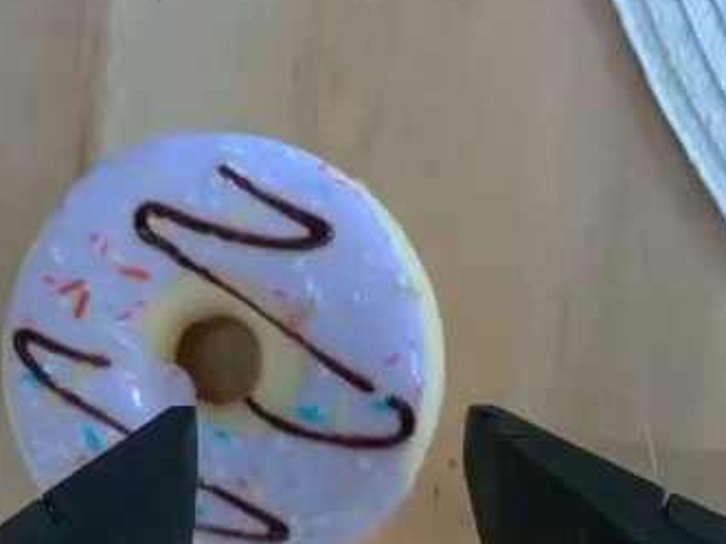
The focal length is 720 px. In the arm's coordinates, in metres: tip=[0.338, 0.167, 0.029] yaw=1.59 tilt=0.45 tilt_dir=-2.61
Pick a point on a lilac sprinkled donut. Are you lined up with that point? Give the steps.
Lilac sprinkled donut: pixel (216, 360)
Spot straight below the gripper: (354, 442)
Offset right in the image ≈ -0.025 m
Offset up in the image ≈ 0.012 m
Image right, in the arm's axes = (cos(yaw), sin(yaw)) = (cos(1.59), sin(1.59)) = (-0.019, 1.000)
Image up, in the arm's axes = (-sin(yaw), cos(yaw)) = (-1.000, -0.019)
Move = offset right · image right + offset up · image up = -0.025 · (-0.019, 1.000) + 0.012 · (-1.000, -0.019) = (-0.012, -0.025) m
Target = tip + move = (0.338, 0.167) + (-0.012, -0.025) = (0.326, 0.142) m
Length of the move = √((-0.012)² + (-0.025)²) = 0.028 m
Lined up (within 0.02 m)? 0.028 ≥ 0.02, so no
